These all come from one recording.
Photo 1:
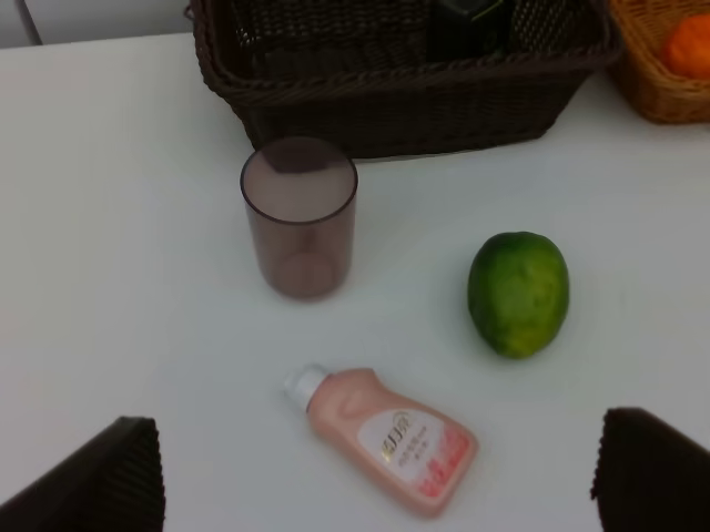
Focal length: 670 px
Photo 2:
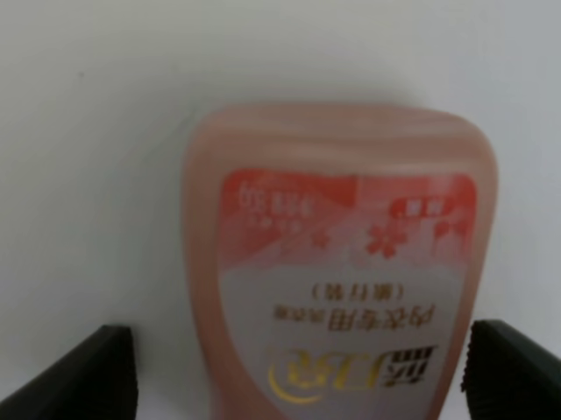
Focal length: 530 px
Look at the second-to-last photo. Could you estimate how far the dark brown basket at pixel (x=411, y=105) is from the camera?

The dark brown basket at pixel (x=411, y=105) sits about 47.5 centimetres away.

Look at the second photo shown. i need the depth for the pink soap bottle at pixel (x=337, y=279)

Somewhere near 8.4 centimetres.

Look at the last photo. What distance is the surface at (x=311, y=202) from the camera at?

7.8 centimetres from the camera.

